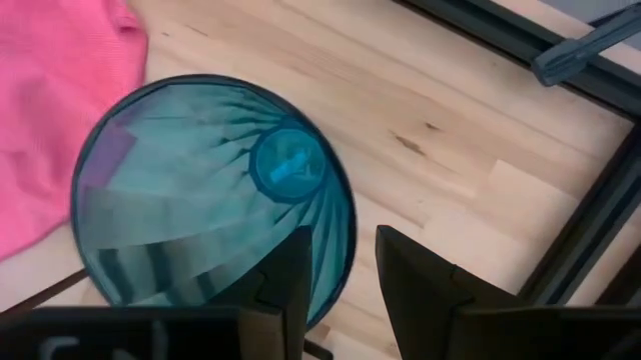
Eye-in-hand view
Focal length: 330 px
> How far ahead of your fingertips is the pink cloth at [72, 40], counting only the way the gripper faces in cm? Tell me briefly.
Around 17.4 cm to go.
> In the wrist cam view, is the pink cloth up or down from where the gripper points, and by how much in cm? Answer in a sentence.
Go 7.1 cm up.
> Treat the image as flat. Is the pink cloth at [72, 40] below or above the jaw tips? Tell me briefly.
In the image, the pink cloth at [72, 40] is above the jaw tips.
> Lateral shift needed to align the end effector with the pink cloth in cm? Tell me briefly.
For the pink cloth: 20.0 cm left.
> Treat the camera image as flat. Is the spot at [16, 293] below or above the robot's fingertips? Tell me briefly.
The spot at [16, 293] appears below the robot's fingertips in the camera image.
